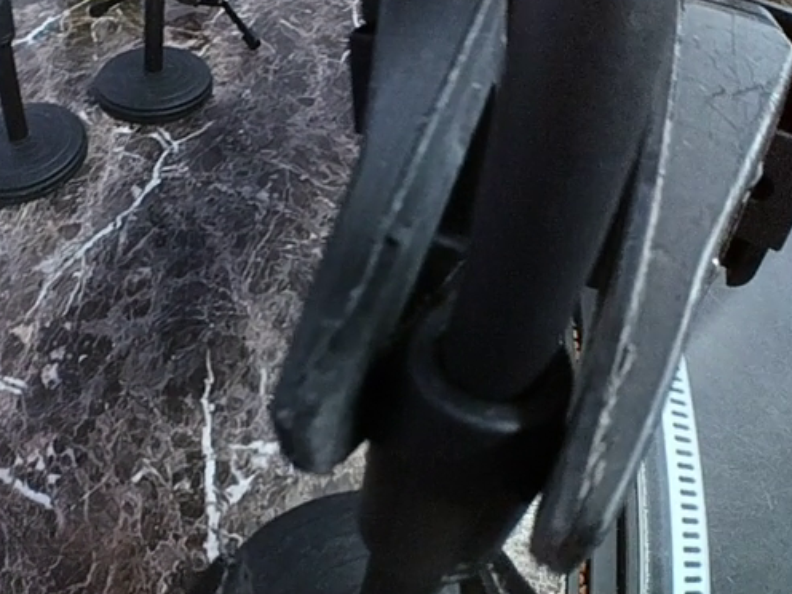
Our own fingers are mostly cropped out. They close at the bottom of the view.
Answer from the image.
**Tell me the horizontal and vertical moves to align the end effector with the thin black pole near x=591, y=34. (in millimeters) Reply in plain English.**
The alignment correction needed for the thin black pole near x=591, y=34 in the tool frame is 15 mm right and 89 mm up.

